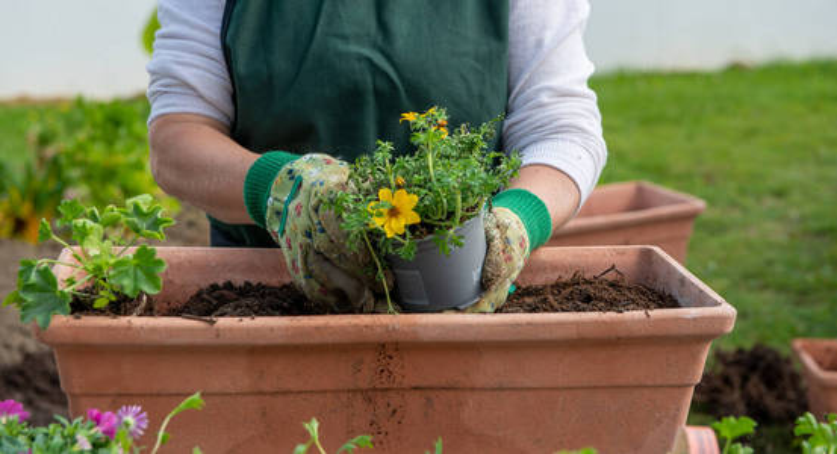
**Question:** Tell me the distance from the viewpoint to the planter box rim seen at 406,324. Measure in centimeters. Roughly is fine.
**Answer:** 115 cm

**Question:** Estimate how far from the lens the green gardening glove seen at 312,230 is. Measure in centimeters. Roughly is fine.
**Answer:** 123 cm

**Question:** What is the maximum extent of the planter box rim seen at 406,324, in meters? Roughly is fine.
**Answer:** 0.62 m

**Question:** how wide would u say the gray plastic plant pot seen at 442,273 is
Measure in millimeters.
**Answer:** 96 mm

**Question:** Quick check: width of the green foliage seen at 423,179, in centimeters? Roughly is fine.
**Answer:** 17 cm

